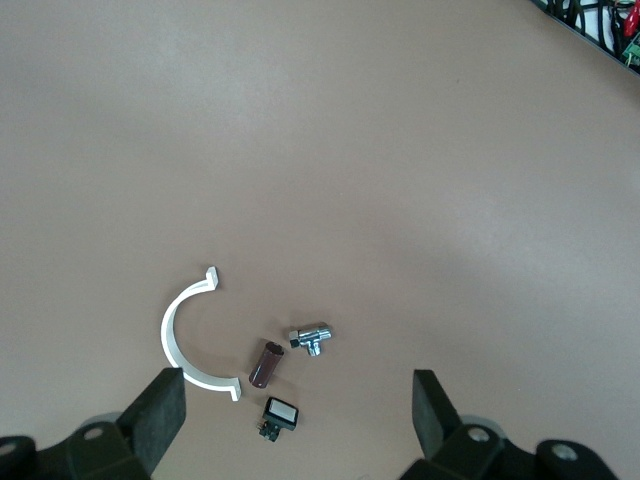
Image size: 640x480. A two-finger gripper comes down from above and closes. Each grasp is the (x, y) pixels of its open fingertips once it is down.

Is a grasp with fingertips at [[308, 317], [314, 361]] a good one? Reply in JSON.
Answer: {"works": true}

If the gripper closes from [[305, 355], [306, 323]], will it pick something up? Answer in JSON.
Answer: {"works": true}

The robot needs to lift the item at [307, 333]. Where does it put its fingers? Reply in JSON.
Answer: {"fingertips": [[308, 321], [314, 358]]}

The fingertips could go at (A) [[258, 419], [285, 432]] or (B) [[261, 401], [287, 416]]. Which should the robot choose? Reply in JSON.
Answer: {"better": "A", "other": "finger_hits_object"}

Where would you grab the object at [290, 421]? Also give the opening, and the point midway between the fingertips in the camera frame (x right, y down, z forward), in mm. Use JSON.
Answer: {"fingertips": [[258, 415], [302, 422]], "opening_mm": 68, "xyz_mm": [-64, 265, 585]}

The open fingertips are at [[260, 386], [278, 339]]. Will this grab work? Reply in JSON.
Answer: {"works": true}

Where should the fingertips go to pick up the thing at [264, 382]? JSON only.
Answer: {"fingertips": [[251, 355], [281, 368]]}

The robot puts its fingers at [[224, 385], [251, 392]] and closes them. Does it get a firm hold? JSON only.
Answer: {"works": false, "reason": "finger_hits_object"}

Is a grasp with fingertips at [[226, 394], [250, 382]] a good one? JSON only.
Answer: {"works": true}

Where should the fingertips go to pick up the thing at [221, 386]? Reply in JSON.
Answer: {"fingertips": [[186, 372], [246, 386]]}

